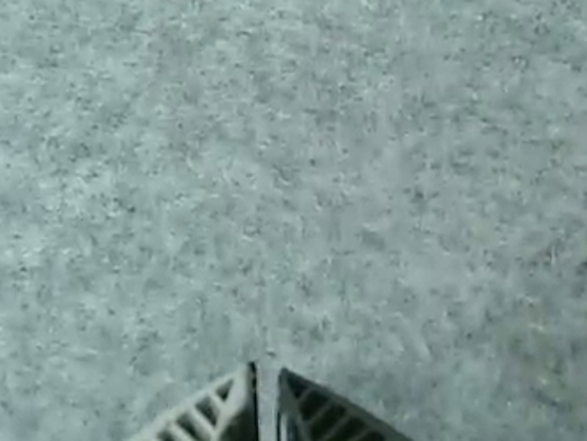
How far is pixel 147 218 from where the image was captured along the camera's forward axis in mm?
195

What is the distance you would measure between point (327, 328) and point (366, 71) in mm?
75

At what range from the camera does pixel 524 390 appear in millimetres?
175

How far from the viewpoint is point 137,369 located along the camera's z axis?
17.6 centimetres

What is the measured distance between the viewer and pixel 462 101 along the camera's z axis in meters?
0.213

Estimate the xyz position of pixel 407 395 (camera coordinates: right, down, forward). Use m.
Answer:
(0.025, 0.039, 0.174)

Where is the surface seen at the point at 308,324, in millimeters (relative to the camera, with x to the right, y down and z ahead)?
(3, 24, 181)

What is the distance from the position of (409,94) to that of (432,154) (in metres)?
0.020

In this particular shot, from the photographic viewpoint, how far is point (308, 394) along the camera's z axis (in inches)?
4.57

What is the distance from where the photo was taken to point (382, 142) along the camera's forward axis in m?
0.206

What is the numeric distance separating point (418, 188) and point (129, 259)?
2.84 inches

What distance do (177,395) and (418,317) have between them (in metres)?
0.057

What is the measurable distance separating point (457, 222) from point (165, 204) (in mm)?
71

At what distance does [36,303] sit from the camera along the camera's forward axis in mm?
184

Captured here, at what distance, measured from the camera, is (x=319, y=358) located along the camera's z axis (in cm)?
17.8

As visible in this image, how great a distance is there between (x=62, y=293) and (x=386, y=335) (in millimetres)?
74

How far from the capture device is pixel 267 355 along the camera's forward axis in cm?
17.8

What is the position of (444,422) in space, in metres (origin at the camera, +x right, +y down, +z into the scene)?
(0.033, 0.044, 0.171)
